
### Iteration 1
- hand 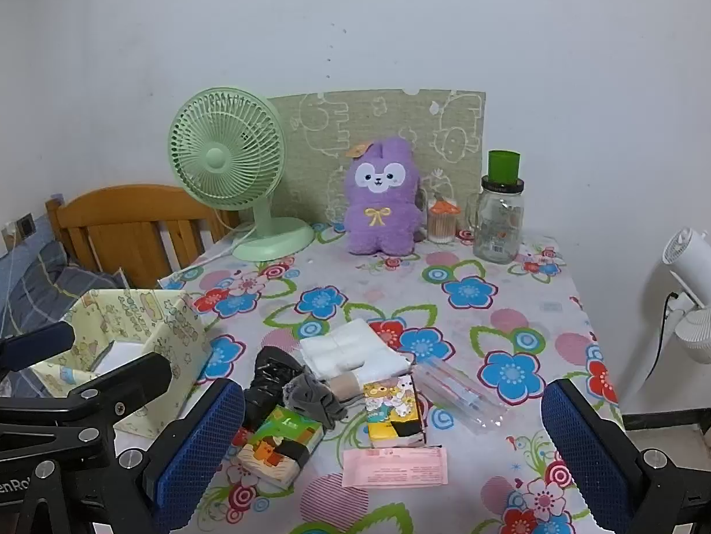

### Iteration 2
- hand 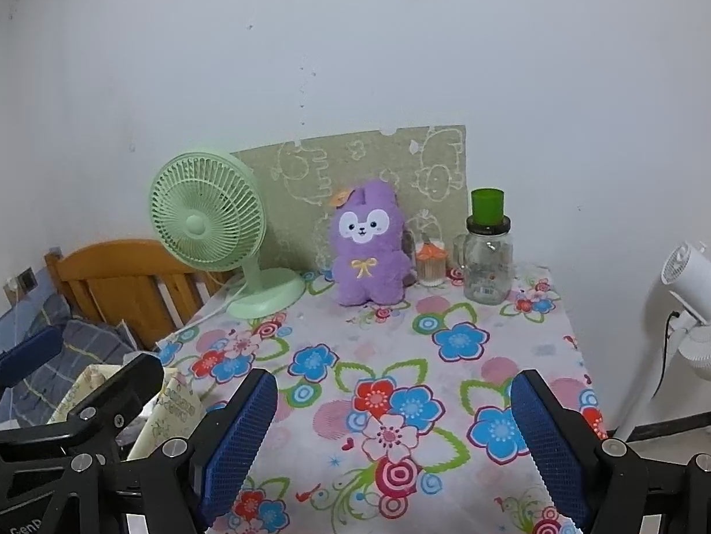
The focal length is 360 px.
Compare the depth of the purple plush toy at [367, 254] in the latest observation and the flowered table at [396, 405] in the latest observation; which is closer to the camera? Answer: flowered table
